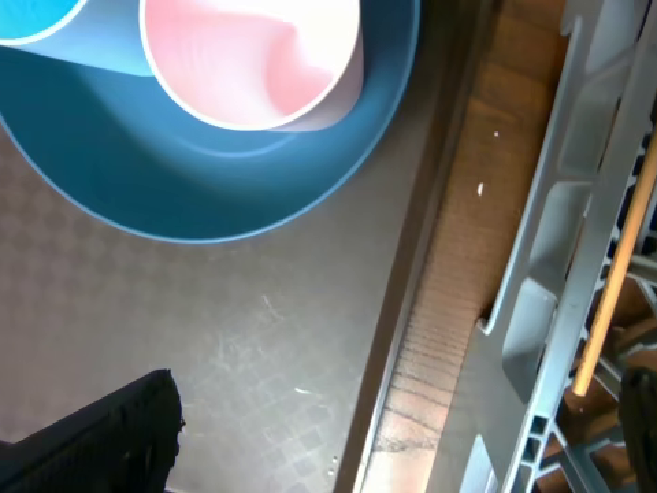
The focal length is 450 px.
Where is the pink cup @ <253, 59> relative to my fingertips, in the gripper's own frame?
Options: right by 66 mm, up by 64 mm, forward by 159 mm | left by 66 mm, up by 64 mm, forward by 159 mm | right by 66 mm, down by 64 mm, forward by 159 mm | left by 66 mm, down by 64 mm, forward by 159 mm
left by 66 mm, up by 64 mm, forward by 159 mm
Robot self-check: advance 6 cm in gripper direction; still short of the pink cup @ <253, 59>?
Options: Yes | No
Yes
